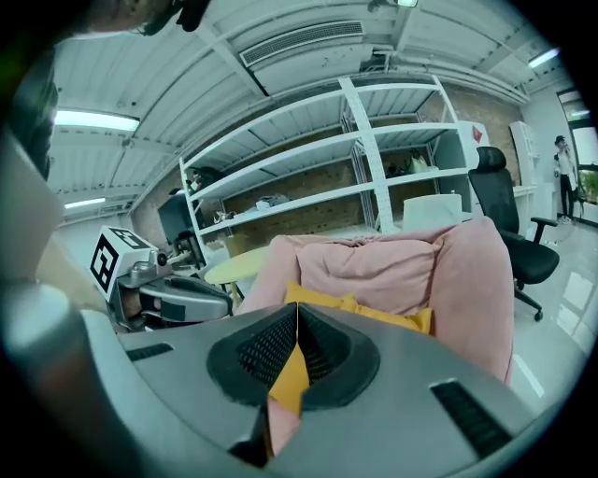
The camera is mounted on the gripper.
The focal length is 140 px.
please estimate depth for the spot at (198, 212)
Answer: 1.56 m
Is the spot at (254, 175) nearer to the point the photo was taken from than the spot at (371, 298)? True or false?
Answer: False
What distance separates the spot at (417, 294) from the spot at (254, 175)?
Answer: 1.50 m
Roughly how far is the spot at (371, 298) from the spot at (198, 212) in the actual scene?
Answer: 1.99 m
